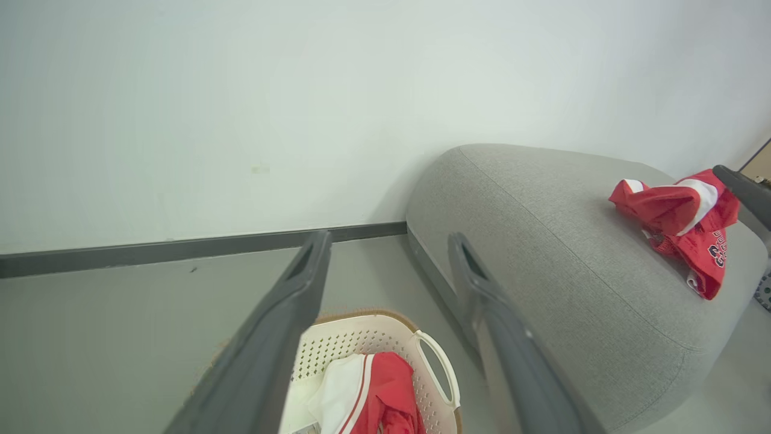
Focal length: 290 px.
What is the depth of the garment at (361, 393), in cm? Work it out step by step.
Actual size ≈ 15.0 cm
Edge pixels: (315, 393), (414, 393)
Size in the image = 414 - 315 = 99 px
Distance = focal length · actual size / size in the image = 290 · 15.0 / 99 = 43.9 cm
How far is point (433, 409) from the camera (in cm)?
41.4
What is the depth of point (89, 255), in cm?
50.1
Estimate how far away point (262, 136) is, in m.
0.50
